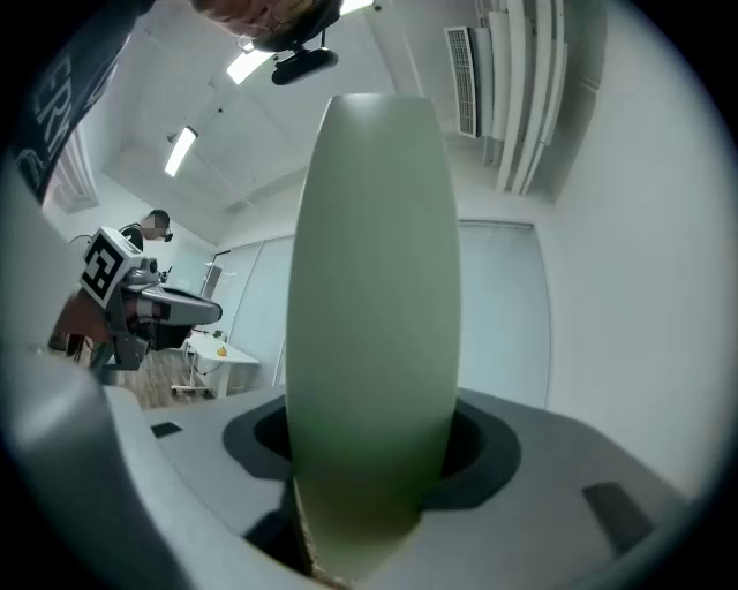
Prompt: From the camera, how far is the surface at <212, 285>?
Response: 269.3cm

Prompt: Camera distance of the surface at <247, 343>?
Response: 170.4cm

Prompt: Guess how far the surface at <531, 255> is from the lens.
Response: 105.7cm

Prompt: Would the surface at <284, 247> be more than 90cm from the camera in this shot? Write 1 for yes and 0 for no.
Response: 1

